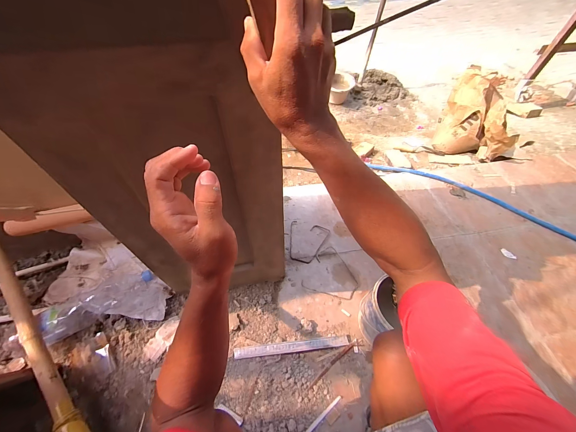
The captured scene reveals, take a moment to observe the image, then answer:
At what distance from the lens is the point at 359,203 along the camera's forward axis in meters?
0.288

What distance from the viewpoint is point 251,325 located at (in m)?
0.751

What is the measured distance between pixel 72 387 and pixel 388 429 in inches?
28.45

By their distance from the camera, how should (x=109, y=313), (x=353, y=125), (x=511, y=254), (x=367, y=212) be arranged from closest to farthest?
(x=367, y=212), (x=109, y=313), (x=511, y=254), (x=353, y=125)

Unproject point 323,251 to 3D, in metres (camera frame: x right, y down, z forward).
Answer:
(0.134, 0.135, 0.928)

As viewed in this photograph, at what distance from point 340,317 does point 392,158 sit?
919 mm

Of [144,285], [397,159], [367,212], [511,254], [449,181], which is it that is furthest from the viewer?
[397,159]

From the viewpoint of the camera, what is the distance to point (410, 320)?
27.0 centimetres

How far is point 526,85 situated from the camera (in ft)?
5.388

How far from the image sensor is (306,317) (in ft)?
2.572

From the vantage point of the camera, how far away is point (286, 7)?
0.195 m

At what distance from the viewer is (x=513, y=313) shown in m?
0.783

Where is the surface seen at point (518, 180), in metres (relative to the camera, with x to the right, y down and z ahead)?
(1.094, -0.168, 1.162)

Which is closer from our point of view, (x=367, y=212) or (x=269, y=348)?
(x=367, y=212)

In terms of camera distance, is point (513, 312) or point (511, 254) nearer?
point (513, 312)

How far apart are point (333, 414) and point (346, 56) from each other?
2177mm

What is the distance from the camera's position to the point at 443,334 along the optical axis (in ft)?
0.801

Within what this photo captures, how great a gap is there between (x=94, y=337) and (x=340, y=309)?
0.693 m

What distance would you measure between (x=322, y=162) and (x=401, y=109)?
1.959 m

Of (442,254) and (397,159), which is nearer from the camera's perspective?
(442,254)

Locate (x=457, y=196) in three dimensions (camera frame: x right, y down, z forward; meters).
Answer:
(0.756, -0.087, 1.090)

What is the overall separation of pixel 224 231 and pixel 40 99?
29.4cm

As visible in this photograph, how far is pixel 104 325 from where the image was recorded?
667 millimetres
